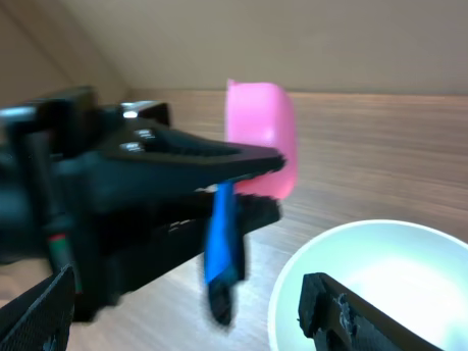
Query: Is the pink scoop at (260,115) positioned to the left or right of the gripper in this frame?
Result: Right, as far as I can tell.
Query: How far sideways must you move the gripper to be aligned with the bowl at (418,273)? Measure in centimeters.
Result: About 19.3 centimeters right, I think.
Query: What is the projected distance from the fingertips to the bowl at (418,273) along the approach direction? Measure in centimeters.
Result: Approx. 14.7 centimeters.
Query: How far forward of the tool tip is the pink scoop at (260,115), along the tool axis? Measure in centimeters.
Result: 8.6 centimeters or so.
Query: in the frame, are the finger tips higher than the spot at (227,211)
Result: No.
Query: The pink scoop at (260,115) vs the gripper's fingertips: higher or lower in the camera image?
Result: In the camera image, the pink scoop at (260,115) appears higher than the gripper's fingertips.
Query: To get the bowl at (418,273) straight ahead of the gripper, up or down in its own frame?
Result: You'd move down.
